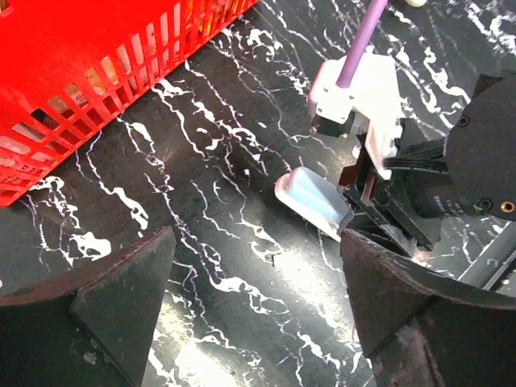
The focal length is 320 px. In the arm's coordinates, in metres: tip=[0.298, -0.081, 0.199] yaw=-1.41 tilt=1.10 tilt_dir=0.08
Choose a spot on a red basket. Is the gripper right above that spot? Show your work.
Red basket: pixel (81, 81)
Where the gripper would land: (227, 254)
Offset right in the picture ≈ -0.120 m
Offset up in the picture ≈ 0.119 m
Picture right, in the arm's axes = (cos(yaw), sin(yaw)) = (cos(-1.41), sin(-1.41)) = (0.160, -0.987)
Picture up, in the arm's axes = (-sin(yaw), cos(yaw)) = (0.987, 0.160)
Move = offset right * picture right + offset up * picture up = -0.120 * (0.160, -0.987) + 0.119 * (0.987, 0.160) = (0.098, 0.137) m
New position = tip + move = (0.298, -0.081) + (0.098, 0.137) = (0.396, 0.056) m
Distance to move = sqrt(0.098^2 + 0.137^2) = 0.168 m
Lined up (within 0.02 m)? 0.168 >= 0.02, so no
